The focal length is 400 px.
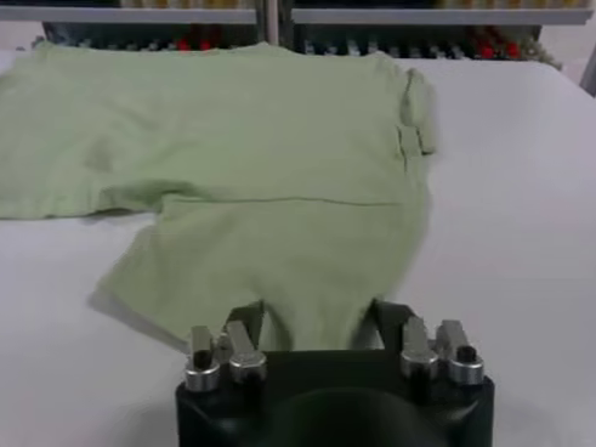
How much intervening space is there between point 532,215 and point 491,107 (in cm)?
21.2

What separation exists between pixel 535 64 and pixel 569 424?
56.1 cm

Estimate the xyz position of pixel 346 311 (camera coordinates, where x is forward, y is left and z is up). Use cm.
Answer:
(23.3, -2.8, -5.1)

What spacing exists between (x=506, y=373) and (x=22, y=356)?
0.849ft

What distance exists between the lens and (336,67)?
57.5 centimetres

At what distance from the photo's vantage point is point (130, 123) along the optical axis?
1.453ft

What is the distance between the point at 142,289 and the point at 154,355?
1.77 inches

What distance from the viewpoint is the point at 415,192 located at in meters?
0.332

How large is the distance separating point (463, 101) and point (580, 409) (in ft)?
1.261

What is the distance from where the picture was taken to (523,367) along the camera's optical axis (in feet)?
0.686

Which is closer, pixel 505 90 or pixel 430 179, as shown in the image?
pixel 430 179

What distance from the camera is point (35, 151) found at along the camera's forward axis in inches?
15.68

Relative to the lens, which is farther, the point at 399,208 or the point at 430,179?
the point at 430,179

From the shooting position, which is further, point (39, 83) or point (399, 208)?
point (39, 83)

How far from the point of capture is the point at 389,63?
1.871 feet

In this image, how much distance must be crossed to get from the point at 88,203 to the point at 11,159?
13.1 cm

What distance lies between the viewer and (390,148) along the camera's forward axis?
0.385m

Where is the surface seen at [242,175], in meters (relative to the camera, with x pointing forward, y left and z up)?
(0.353, 0.048, 0.042)

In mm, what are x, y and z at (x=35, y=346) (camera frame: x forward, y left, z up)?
(224, 144, -68)

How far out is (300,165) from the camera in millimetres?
362

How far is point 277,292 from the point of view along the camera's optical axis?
24.2 cm

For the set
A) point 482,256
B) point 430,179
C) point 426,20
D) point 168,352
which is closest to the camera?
point 168,352

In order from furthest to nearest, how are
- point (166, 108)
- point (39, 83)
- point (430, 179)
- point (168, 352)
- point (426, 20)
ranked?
point (426, 20)
point (39, 83)
point (166, 108)
point (430, 179)
point (168, 352)
